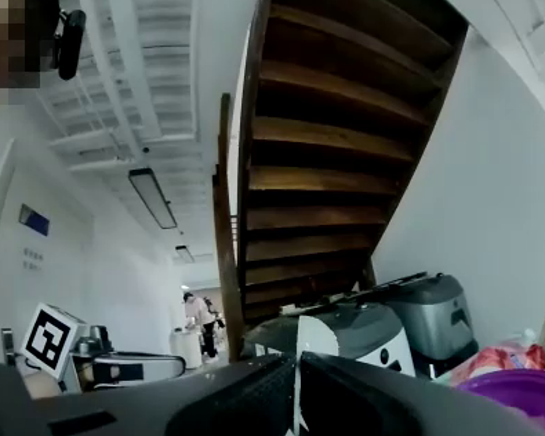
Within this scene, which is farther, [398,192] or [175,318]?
[175,318]

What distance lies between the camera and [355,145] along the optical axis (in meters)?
1.184

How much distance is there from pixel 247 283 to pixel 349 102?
1426 mm

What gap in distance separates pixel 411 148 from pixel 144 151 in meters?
2.224

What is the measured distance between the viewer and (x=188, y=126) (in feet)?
5.429

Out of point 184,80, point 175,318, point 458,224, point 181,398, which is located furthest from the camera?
point 175,318

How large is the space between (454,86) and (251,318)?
2532mm

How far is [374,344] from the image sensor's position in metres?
0.517

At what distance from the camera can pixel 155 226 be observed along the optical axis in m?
3.236

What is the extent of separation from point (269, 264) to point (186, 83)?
1488mm

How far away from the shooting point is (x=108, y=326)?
164.6cm

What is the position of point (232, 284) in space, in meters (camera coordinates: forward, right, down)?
(1.592, -0.326, 0.524)

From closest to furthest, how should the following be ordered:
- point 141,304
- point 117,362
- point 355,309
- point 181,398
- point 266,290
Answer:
1. point 181,398
2. point 117,362
3. point 355,309
4. point 266,290
5. point 141,304

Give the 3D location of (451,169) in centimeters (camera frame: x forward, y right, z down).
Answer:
(108.1, 115.3, -36.6)

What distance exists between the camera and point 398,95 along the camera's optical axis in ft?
3.745

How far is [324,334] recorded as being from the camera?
121mm

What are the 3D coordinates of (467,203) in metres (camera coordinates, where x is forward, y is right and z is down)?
(0.988, 1.199, -0.137)

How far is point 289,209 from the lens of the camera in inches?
55.84

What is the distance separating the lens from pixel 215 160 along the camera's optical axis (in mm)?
1833

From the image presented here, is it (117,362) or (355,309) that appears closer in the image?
(117,362)

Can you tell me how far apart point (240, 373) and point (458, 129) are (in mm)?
1645

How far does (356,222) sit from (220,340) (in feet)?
13.301

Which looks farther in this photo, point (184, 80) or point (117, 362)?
point (184, 80)
